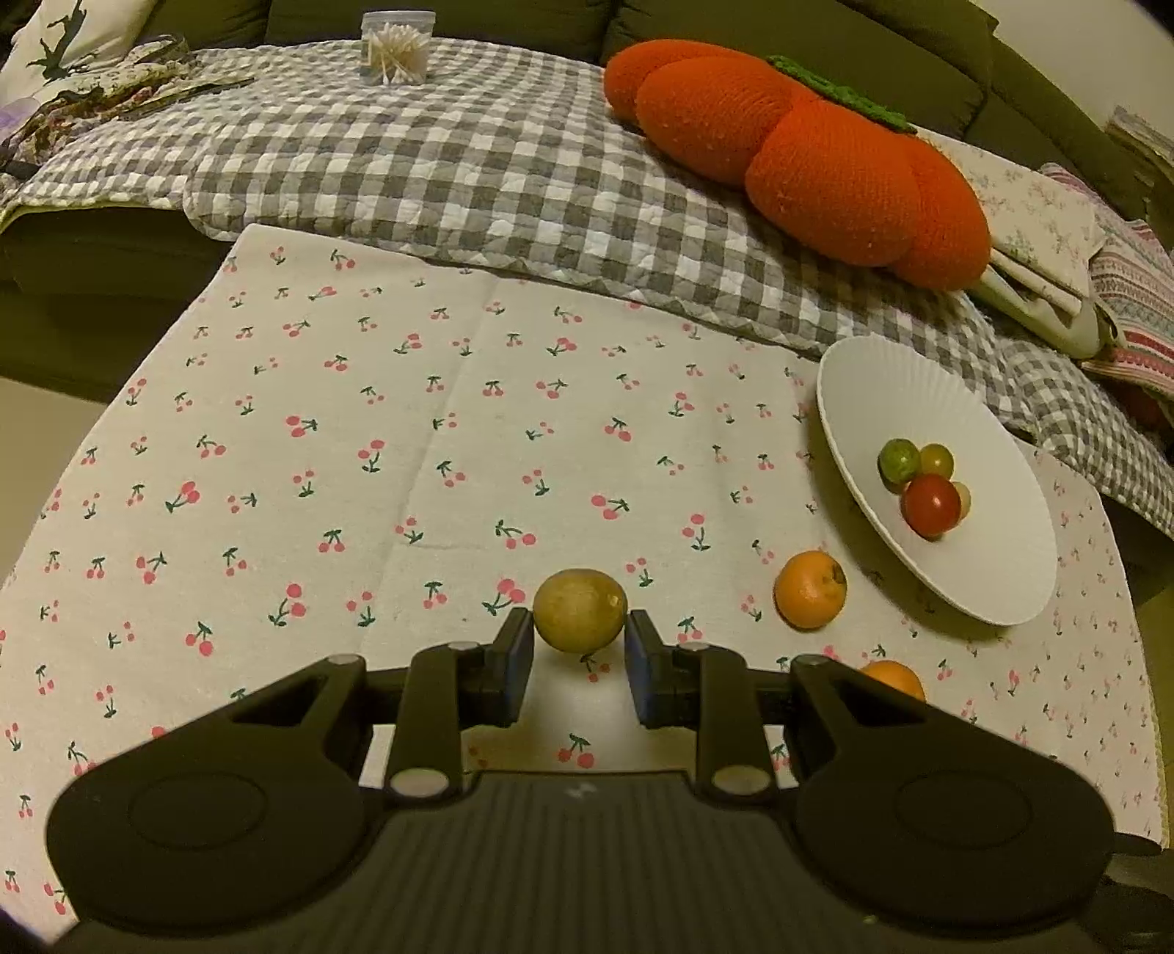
> The olive-yellow fruit at pixel (580,607) — how wide is it in reality? Measure in cm.
2.6
> Which of these is closer to the viewer: the olive-yellow fruit at pixel (580,607) or the cherry-print cloth?
olive-yellow fruit
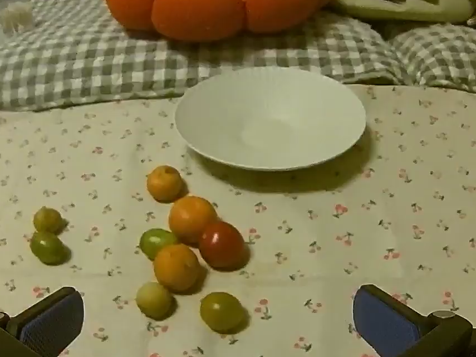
> The red tomato — how wide is it in reality? Measure in cm.
4.1
> Which of these is closer to the viewer: the red tomato or the white ribbed ceramic plate?
red tomato
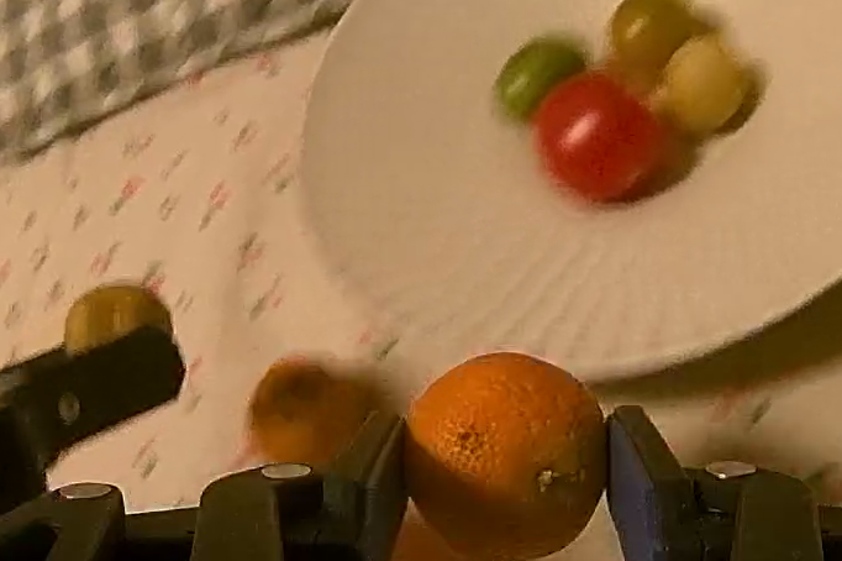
> Which of these is closer to the viewer: the orange at pixel (509,439) or the red tomato?
orange
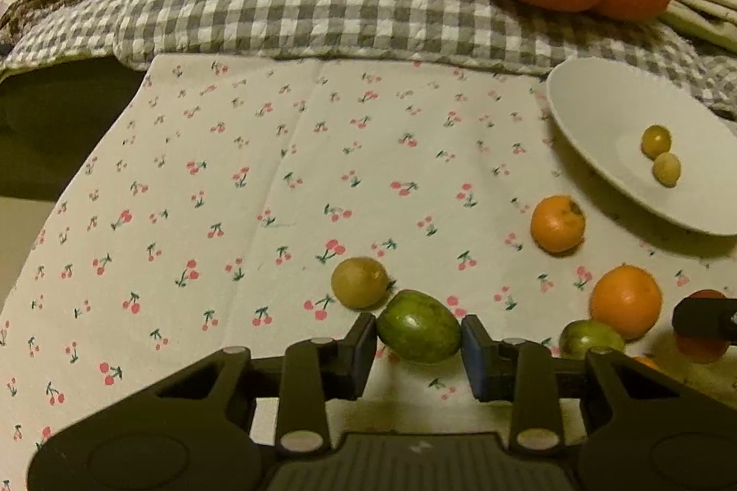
> Which of these is closer to the viewer: the cherry-print cloth or the green fruit at pixel (414,324)?
green fruit
